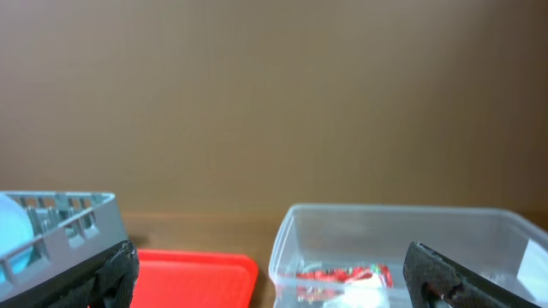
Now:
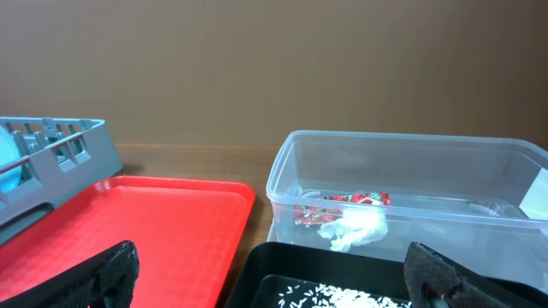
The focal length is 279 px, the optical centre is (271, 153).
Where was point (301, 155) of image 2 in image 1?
[302, 228]
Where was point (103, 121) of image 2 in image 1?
[113, 196]
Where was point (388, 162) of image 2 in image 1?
[385, 234]
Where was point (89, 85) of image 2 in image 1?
[101, 160]
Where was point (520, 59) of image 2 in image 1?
[495, 130]
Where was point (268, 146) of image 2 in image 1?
[270, 215]
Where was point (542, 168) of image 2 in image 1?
[529, 239]
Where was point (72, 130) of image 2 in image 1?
[83, 204]
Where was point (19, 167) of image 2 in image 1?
[31, 246]
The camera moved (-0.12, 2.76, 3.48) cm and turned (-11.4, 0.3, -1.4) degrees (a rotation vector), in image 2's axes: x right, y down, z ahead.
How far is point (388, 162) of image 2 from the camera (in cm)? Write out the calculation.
Match in image 1: (385, 234)
Lens distortion: small
Corrected for the turn = (385, 234) rotated by (11.4, -0.3, 1.4) degrees = (378, 179)
Parallax in y = 179 − 162 = 17 px
Pixels from centre = 179 − 153 = 26 px
Depth = (focal length × move down − pixels from centre × move ahead) ÷ parallax = (279 × 2.76 − 26 × 3.48) ÷ 17 = (770.04 − 90.48) ÷ 17 = 679.56 ÷ 17 = 40.0 cm
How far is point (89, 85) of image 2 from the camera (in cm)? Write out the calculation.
Match in image 1: (101, 160)
Lens distortion: small
Corrected for the turn = (101, 160) rotated by (11.4, -0.3, 1.4) degrees = (97, 100)
Parallax in y = 100 − 85 = 15 px
Pixels from centre = 100 − 153 = -53 px
Depth = (focal length × move down − pixels from centre × move ahead) ÷ parallax = (279 × 2.76 − (-53) × 3.48) ÷ 15 = (770.04 − (-184.44)) ÷ 15 = 954.48 ÷ 15 = 63.6 cm
